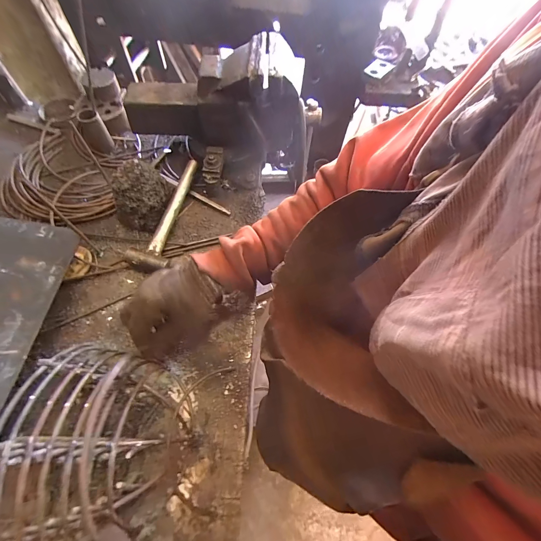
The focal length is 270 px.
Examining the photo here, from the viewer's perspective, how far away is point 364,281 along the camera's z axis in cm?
23.0

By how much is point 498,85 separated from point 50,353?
22.59 inches

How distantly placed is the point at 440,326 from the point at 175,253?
1.557ft

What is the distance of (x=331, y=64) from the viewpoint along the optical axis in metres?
1.03

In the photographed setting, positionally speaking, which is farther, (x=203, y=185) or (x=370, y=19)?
(x=370, y=19)

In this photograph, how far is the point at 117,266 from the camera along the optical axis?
49.1cm

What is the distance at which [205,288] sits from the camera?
360mm

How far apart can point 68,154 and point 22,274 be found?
0.33 m

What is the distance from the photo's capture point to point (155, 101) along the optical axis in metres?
0.51

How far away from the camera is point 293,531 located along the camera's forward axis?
39.44 inches

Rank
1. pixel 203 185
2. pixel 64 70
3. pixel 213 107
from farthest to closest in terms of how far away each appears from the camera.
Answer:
pixel 64 70 → pixel 203 185 → pixel 213 107

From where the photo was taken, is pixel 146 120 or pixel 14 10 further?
pixel 14 10

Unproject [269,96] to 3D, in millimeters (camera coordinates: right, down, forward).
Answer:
(-2, -311, 488)

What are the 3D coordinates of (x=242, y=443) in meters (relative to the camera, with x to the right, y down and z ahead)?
(-0.039, 0.239, 0.377)

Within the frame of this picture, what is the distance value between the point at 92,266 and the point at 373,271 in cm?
47.9

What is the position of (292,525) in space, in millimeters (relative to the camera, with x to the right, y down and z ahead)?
(83, 947, 1011)

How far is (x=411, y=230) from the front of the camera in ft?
0.62

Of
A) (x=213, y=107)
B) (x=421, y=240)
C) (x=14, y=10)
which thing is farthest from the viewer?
(x=14, y=10)

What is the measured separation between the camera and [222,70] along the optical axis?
1.509ft

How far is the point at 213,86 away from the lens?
47.1 cm

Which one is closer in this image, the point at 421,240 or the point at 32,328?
the point at 421,240

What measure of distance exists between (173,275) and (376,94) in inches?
39.16

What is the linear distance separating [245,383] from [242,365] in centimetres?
2.7
